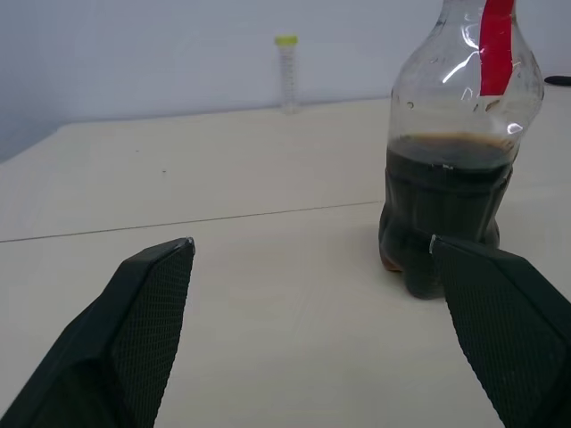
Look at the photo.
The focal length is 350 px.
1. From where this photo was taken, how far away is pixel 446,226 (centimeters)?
Close to 18 centimeters.
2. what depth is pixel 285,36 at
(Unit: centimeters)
I'd estimate 55 centimeters.
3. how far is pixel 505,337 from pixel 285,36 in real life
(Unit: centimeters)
My estimate is 57 centimeters.
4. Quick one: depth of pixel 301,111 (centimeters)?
That's 58 centimeters.
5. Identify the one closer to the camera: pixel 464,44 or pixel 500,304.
The closer one is pixel 500,304.
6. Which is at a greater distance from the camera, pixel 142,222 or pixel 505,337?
Pixel 142,222.
